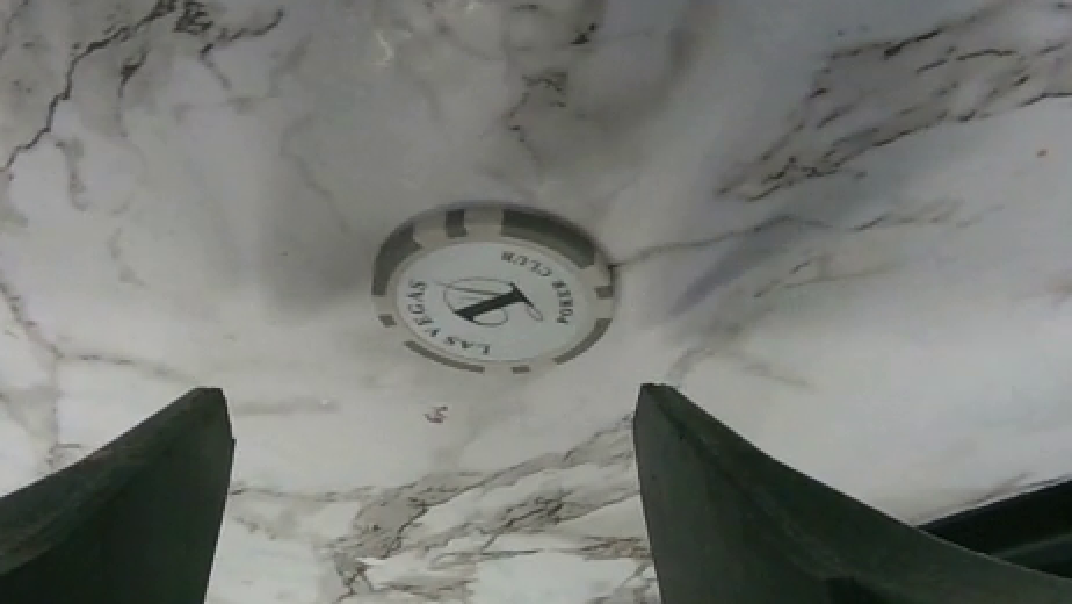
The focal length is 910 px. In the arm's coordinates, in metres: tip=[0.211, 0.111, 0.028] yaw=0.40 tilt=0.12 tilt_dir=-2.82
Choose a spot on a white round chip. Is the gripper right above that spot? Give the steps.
White round chip: at (497, 286)
Spot straight below the gripper: (447, 323)
Offset right in the picture: about 0.008 m
Offset up in the picture: about 0.012 m
Picture right, in the arm's axes = (cos(yaw), sin(yaw)) = (cos(0.40), sin(0.40)) = (0.921, 0.389)
Picture up, in the arm's axes = (-sin(yaw), cos(yaw)) = (-0.389, 0.921)
Move = offset right * picture right + offset up * picture up = 0.008 * (0.921, 0.389) + 0.012 * (-0.389, 0.921) = (0.003, 0.014) m
Goal = tip + move = (0.211, 0.111) + (0.003, 0.014) = (0.214, 0.125) m
Length of the move = sqrt(0.003^2 + 0.014^2) = 0.014 m
Lined up (within 0.02 m)? 0.014 < 0.02, so yes
